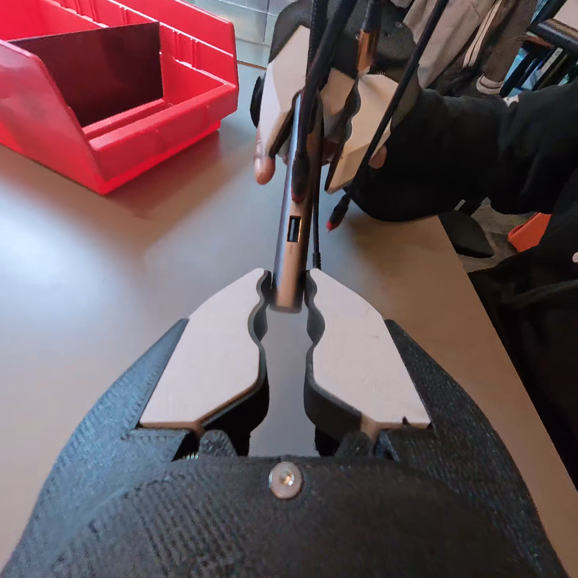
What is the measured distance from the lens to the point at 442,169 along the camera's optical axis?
0.334 m

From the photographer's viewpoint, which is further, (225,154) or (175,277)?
(225,154)

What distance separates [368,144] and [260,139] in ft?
0.200

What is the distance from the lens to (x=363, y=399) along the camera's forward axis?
2.69 inches

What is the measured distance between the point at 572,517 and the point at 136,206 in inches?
15.80

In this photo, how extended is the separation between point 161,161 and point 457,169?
1.124 feet

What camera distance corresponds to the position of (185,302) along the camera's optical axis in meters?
0.207

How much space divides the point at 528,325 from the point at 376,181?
0.697ft

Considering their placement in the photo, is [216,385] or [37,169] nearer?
[216,385]

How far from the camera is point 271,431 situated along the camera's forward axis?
0.169 metres

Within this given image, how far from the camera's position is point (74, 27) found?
1.136 ft

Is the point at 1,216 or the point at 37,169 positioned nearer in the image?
the point at 1,216

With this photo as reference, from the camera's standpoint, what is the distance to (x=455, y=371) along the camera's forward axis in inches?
8.87

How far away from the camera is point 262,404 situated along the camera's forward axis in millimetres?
75

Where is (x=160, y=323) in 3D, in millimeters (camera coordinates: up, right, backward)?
(-25, -90, -193)

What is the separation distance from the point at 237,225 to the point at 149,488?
241 mm

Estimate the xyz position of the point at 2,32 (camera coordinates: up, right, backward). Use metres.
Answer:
(0.306, -0.343, -0.331)

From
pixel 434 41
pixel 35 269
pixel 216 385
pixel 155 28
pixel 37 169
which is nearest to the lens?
pixel 216 385

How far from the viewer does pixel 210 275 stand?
0.225 metres

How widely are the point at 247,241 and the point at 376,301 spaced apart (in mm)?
131

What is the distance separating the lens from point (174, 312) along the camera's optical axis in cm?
20.0

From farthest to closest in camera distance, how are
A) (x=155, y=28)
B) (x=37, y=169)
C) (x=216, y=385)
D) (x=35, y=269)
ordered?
1. (x=155, y=28)
2. (x=37, y=169)
3. (x=35, y=269)
4. (x=216, y=385)

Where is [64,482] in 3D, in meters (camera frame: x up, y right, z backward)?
(-0.037, -0.043, -0.052)
